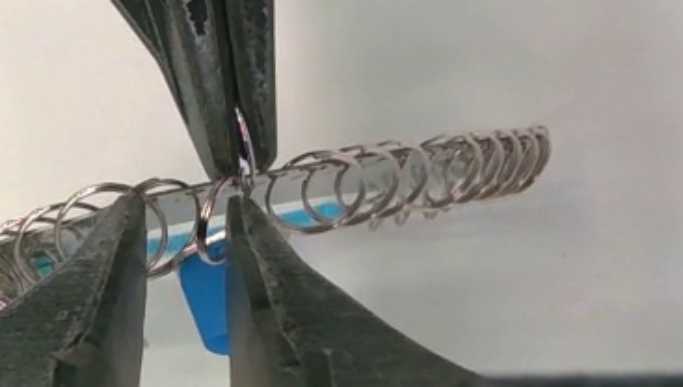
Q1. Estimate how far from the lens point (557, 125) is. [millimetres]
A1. 349 mm.

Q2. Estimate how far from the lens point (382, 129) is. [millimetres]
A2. 331 mm.

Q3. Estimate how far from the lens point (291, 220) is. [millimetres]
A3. 176 mm.

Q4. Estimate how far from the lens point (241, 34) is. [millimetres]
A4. 140 mm.

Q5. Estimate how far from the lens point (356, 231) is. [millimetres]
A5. 318 mm.

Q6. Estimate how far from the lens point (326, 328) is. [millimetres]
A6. 90 mm.

